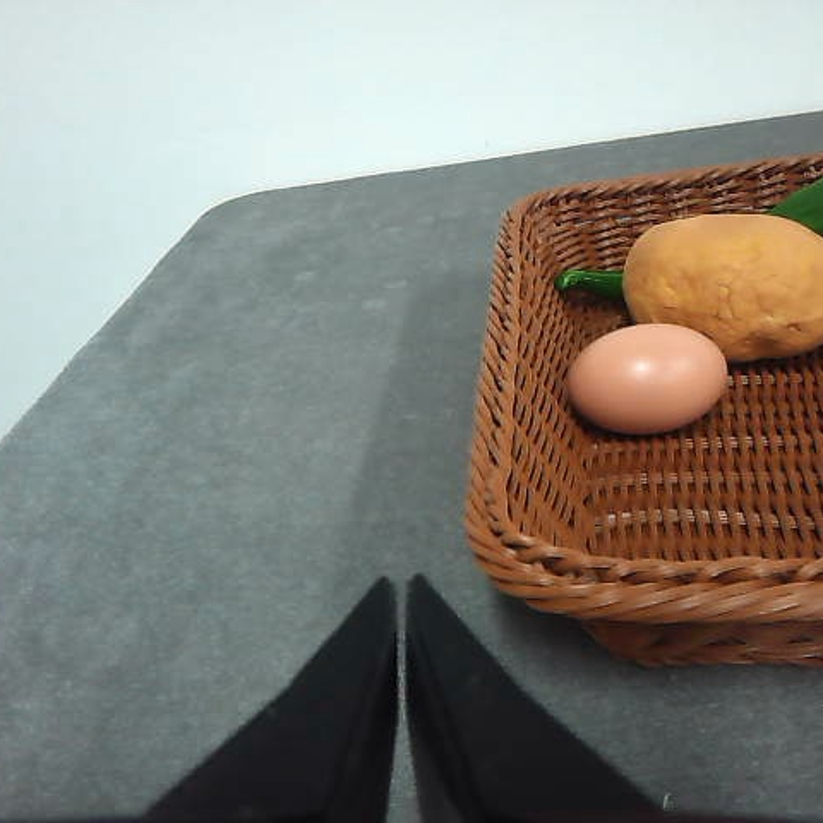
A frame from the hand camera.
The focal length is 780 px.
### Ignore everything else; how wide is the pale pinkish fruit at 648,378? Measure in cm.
6.0 centimetres

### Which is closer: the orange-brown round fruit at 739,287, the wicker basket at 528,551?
the wicker basket

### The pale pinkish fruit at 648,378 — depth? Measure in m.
0.292 metres

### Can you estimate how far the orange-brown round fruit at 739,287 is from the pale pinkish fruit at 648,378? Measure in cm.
5.7 centimetres

